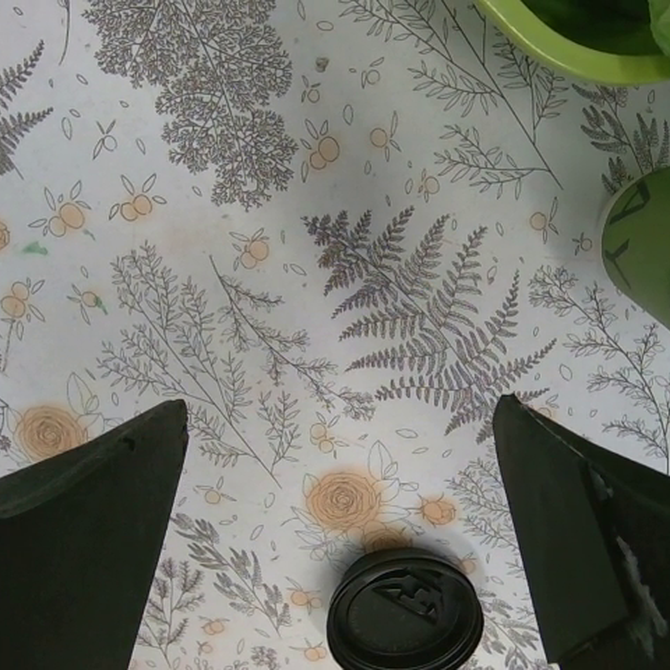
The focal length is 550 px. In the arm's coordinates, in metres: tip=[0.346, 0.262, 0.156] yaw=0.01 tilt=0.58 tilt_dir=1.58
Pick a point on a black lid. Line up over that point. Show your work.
Black lid: at (405, 610)
Spot straight below the gripper: (345, 300)
Error right in the picture ~ 0.036 m
Error up in the picture ~ -0.190 m
Picture right, in the arm's axes = (cos(yaw), sin(yaw)) = (cos(0.01), sin(0.01)) = (1.000, 0.010)
Picture up, in the arm's axes = (-sin(yaw), cos(yaw)) = (-0.010, 1.000)
Move = error right * picture right + error up * picture up = 0.036 * (1.000, 0.010) + (-0.190) * (-0.010, 1.000) = (0.038, -0.190) m
Target = tip + move = (0.346, 0.262) + (0.038, -0.190) = (0.384, 0.072) m
Length of the move = sqrt(0.038**2 + (-0.190)**2) = 0.194 m
Lined up before moving (within 0.02 m)? 0.194 >= 0.02, so no
